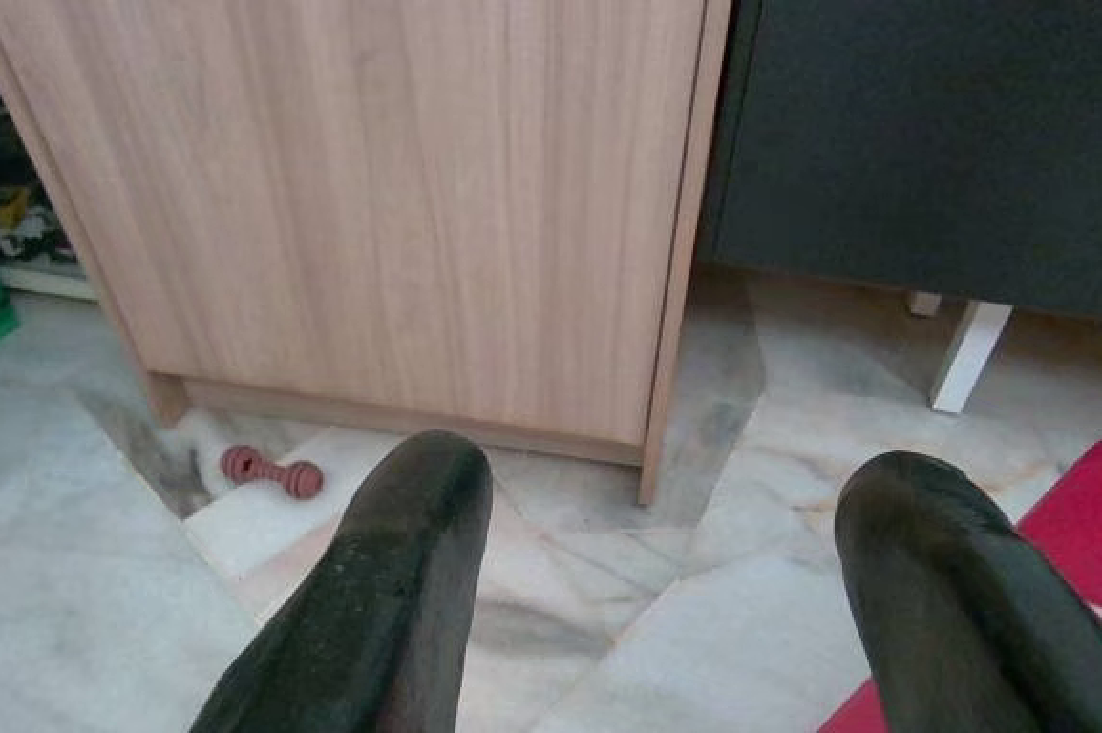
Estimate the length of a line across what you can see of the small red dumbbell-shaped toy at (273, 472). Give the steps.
Actual span ≈ 10.9 cm
Edges: (221, 459), (321, 485)
Apparent span = sqrt((321 - 221)^2 + (485 - 459)^2) = 103 px
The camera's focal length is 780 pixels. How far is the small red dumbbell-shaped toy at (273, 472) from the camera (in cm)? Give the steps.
Distance from the camera = focal length * actual span / apparent span = 780 * 10.9 / 103 = 82.5 cm
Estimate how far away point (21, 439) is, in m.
0.846
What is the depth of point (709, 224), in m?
0.784
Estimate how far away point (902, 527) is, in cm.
8.7
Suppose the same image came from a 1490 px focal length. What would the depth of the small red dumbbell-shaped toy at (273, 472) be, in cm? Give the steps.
Distance from the camera = focal length * actual span / apparent span = 1490 * 10.9 / 103 = 157.7 cm
